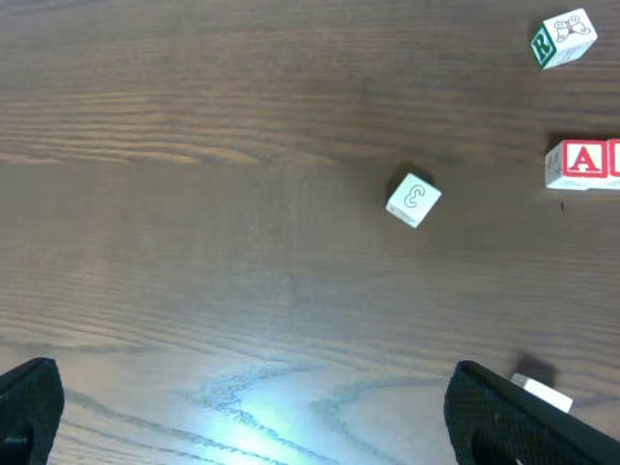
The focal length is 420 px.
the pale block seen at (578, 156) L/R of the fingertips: right
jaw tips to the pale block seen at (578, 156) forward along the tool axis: 237 millimetres
